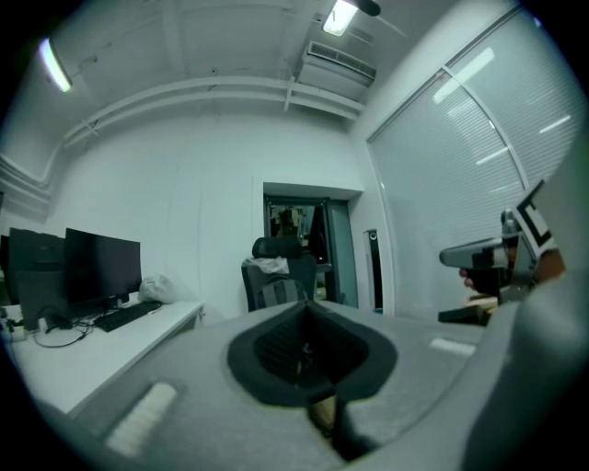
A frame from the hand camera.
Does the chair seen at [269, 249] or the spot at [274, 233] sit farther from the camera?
spot at [274, 233]
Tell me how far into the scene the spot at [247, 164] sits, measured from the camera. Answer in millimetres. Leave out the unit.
1204
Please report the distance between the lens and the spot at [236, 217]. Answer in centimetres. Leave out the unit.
110.9
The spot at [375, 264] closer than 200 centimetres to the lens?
yes
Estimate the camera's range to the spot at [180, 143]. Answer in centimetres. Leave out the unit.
104.8
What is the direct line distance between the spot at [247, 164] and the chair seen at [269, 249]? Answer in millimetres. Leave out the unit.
870
